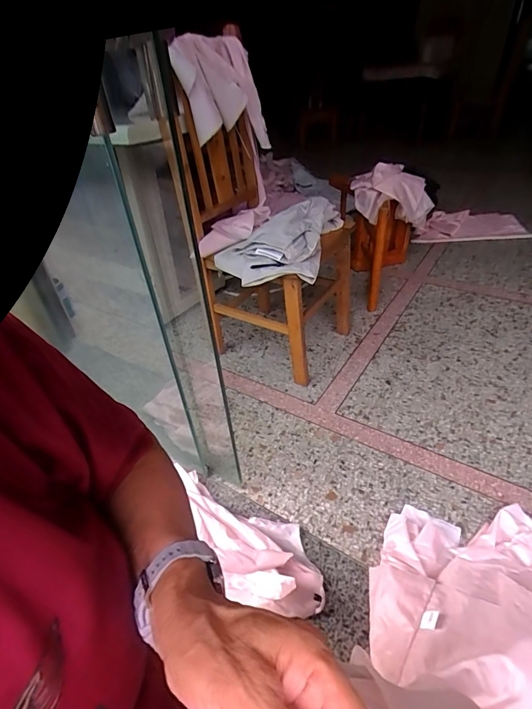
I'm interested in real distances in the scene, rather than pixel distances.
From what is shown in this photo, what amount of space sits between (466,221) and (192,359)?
4.822ft

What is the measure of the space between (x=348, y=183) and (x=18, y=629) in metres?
1.624

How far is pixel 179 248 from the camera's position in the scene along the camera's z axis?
1590 millimetres

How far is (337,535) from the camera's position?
0.861 metres

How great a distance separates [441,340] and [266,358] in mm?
608

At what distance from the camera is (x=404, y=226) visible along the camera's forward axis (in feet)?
5.043

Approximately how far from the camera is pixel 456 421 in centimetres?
106.6

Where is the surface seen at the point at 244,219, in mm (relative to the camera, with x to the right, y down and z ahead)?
(-65, -404, 1148)

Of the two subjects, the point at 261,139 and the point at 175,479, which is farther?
the point at 261,139

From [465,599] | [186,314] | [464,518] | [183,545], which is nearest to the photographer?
[183,545]

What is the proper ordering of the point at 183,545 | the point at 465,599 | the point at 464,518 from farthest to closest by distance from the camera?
the point at 464,518 > the point at 465,599 > the point at 183,545

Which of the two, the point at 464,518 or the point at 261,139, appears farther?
the point at 261,139

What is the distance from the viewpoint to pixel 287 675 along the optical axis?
19.2 centimetres

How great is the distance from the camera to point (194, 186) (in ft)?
3.646

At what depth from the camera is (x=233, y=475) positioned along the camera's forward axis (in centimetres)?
98.9

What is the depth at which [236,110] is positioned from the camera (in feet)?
3.539

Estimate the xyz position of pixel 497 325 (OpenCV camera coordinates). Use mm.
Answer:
(813, -101, 1348)

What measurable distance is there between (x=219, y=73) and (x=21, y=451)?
1.112 metres

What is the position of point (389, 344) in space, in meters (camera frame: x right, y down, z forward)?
(0.431, -0.036, 1.342)

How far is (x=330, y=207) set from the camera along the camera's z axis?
45.57 inches

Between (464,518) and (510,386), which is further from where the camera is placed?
(510,386)

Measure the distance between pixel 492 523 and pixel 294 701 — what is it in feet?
2.744

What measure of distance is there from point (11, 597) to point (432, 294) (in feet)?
5.214
